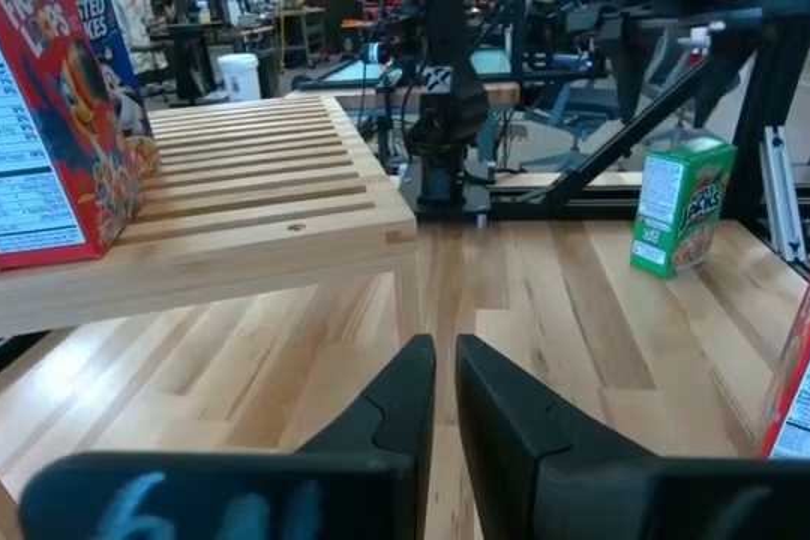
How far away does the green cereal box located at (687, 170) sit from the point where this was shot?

16.6 in

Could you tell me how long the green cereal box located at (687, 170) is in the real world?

5.1 in

